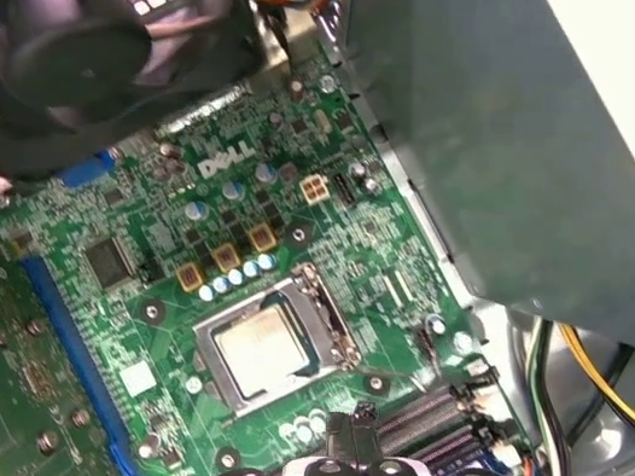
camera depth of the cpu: 21 centimetres
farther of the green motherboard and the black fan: The green motherboard
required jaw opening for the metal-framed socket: 5 centimetres
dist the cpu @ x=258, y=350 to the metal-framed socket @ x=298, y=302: 3 centimetres
